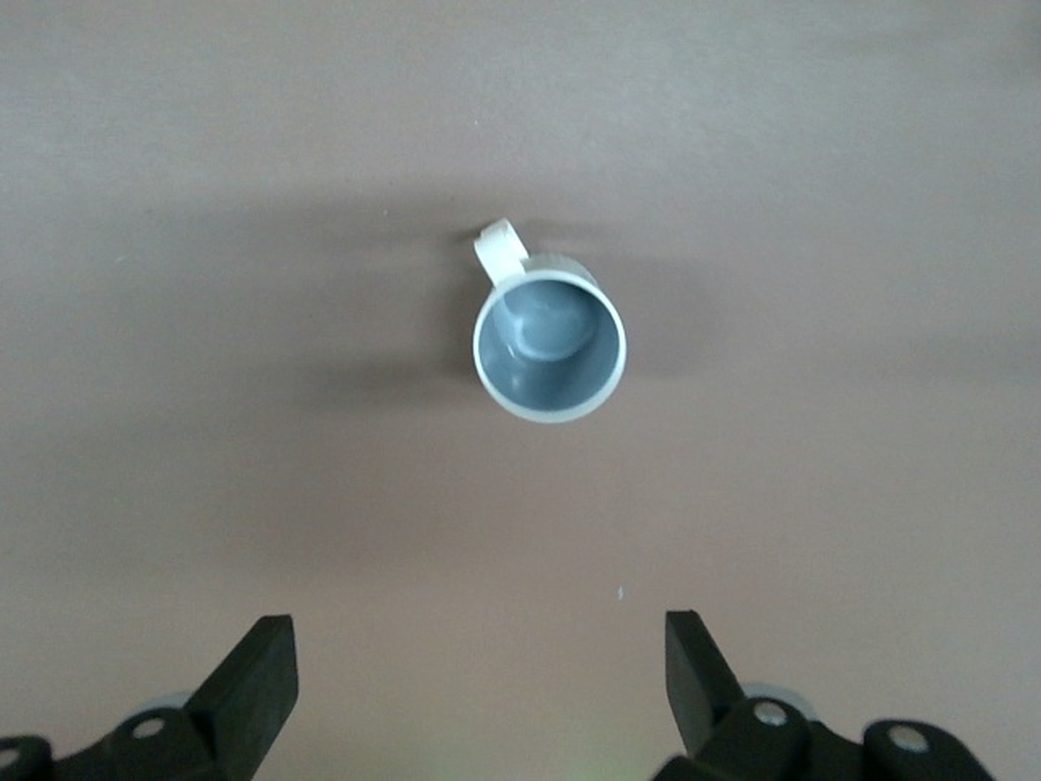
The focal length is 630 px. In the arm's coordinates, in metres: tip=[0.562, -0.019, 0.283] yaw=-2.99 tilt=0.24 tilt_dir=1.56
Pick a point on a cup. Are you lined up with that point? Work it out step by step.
Cup: pixel (547, 332)
Where the gripper would land: (520, 336)
Error right in the picture ≈ 0.019 m
Error up in the picture ≈ 0.002 m
Picture right, in the arm's axes = (cos(yaw), sin(yaw)) = (cos(-2.99), sin(-2.99)) = (-0.989, -0.151)
Picture up, in the arm's axes = (-sin(yaw), cos(yaw)) = (0.151, -0.989)
Move = error right · picture right + error up · picture up = 0.019 · (-0.989, -0.151) + 0.002 · (0.151, -0.989) = (-0.018, -0.005) m
New position = tip + move = (0.562, -0.019) + (-0.018, -0.005) = (0.544, -0.024) m
Length of the move = √((-0.018)² + (-0.005)²) = 0.019 m
Lined up (within 0.02 m)? 0.019 < 0.02, so yes
